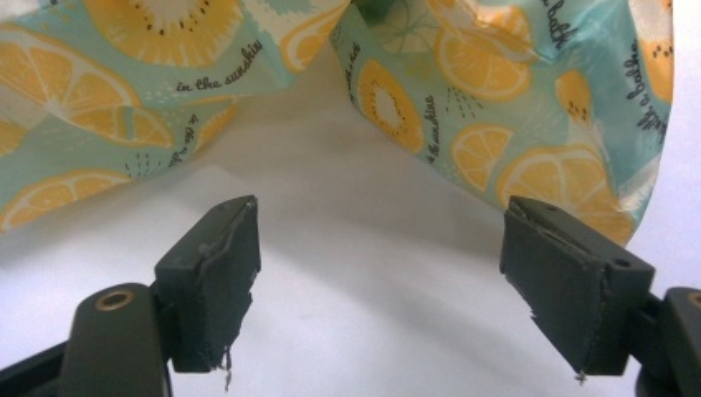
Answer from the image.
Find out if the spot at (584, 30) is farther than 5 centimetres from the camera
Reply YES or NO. YES
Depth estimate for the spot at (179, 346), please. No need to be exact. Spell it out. seven centimetres
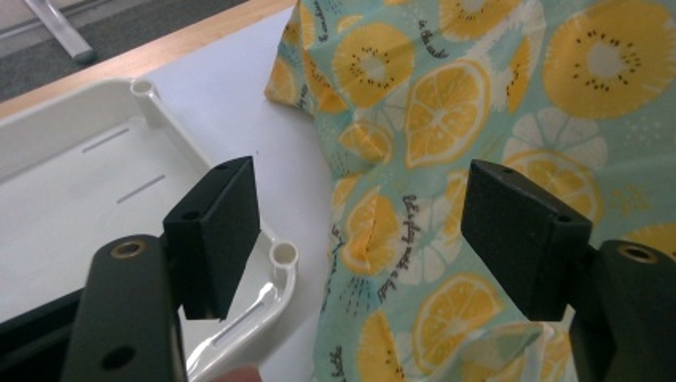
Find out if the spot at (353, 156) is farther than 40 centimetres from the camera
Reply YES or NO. NO
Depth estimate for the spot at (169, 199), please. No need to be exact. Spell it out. twenty-four centimetres
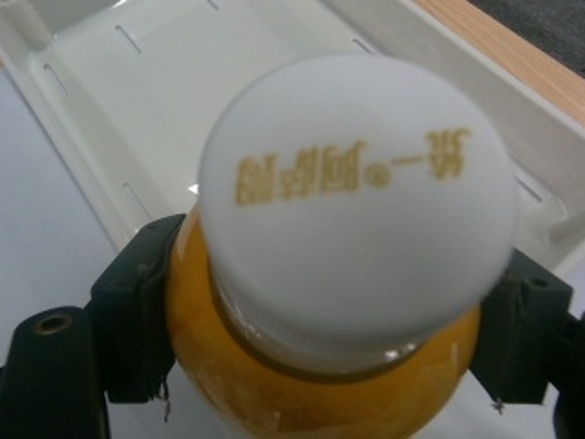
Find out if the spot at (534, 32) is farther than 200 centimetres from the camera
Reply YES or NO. NO
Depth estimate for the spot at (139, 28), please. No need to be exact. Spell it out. twenty-seven centimetres
